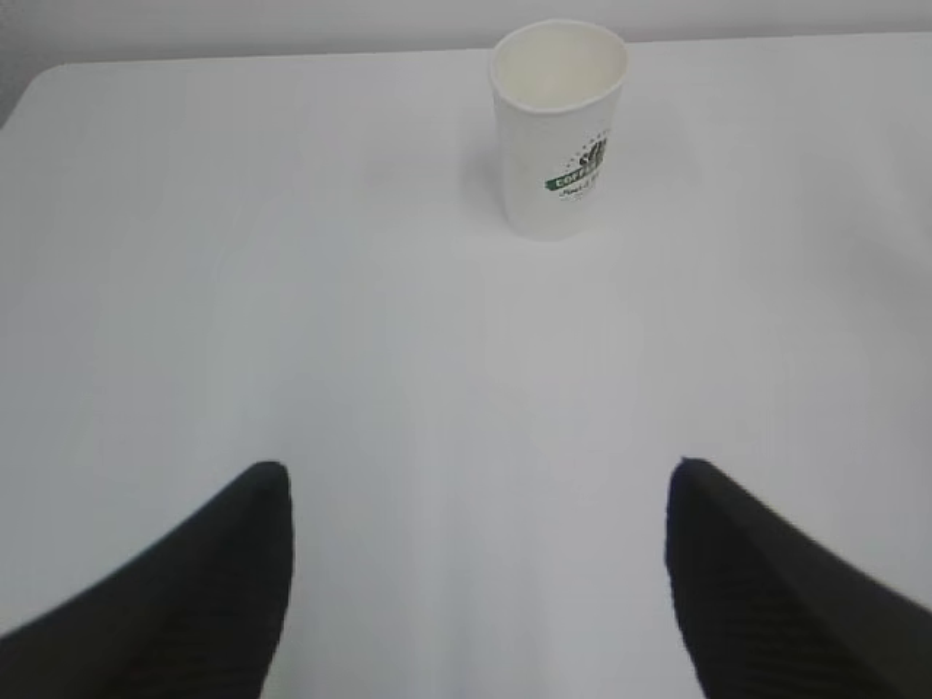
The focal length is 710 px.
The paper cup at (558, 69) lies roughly 15.5 inches from the fingertips.
